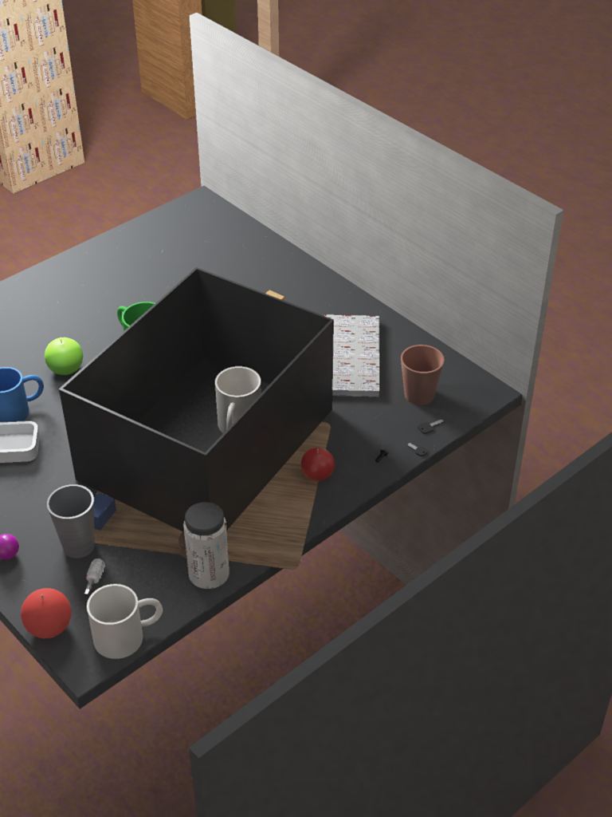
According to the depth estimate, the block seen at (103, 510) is 2.14 m from the camera.
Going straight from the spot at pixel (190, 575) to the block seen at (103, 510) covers 0.21 m.
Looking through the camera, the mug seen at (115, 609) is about 1.99 m away.
